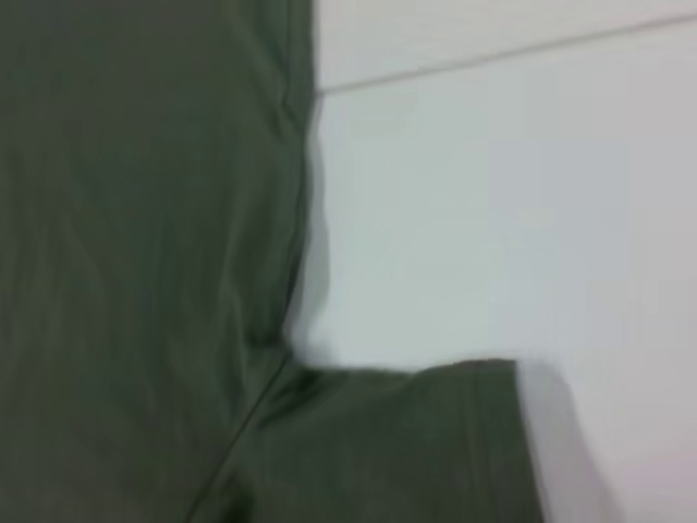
the spot at (602, 458) depth	0.23 m
the spot at (602, 458) to the spot at (270, 72) straight line	0.26 m
the spot at (70, 298) depth value	0.32 m
the spot at (550, 438) depth (from camera)	0.24 m
closer one (the spot at (270, 72), the spot at (614, 154))	The spot at (614, 154)
estimated depth of the spot at (419, 29)	0.36 m
